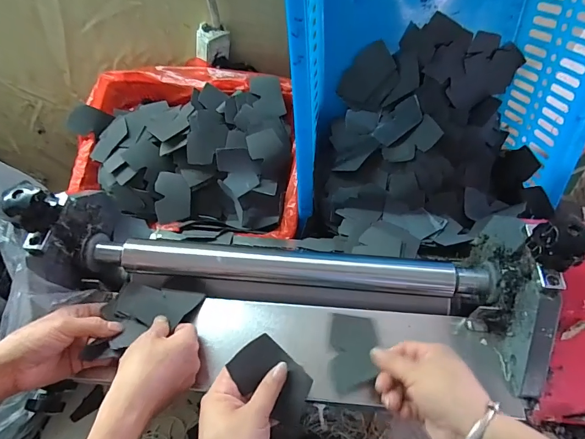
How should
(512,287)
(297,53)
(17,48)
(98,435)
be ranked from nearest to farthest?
1. (98,435)
2. (512,287)
3. (297,53)
4. (17,48)

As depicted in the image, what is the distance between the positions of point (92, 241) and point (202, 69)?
347 mm

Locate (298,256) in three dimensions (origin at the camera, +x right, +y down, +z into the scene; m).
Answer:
(0.009, 0.051, 0.507)

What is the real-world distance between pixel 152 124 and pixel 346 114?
0.326m

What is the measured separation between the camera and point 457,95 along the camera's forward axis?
58.7cm

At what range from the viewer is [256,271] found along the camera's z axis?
49.5 centimetres

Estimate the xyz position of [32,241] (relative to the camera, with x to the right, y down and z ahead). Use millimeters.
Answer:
(-268, 22, 383)

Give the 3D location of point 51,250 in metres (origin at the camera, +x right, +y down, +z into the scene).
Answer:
(-0.257, 0.033, 0.396)

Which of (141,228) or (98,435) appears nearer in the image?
(98,435)

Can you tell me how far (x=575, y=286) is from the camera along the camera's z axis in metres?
0.369

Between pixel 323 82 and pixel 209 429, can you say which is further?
pixel 323 82

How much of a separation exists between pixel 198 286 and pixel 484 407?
337 millimetres

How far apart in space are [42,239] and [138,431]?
21.9 cm

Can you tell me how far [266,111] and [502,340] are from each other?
17.84 inches

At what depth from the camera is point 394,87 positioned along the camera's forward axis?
0.593 metres

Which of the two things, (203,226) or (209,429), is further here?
(203,226)

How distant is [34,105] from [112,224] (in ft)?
1.512

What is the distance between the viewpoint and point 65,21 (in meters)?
0.624

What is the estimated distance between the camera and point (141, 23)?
0.621 meters

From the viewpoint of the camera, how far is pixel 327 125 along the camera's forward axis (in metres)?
0.645

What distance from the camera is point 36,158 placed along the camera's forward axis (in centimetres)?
90.9

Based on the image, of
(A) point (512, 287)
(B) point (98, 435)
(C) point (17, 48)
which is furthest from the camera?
(C) point (17, 48)

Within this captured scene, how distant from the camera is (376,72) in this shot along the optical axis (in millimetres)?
589
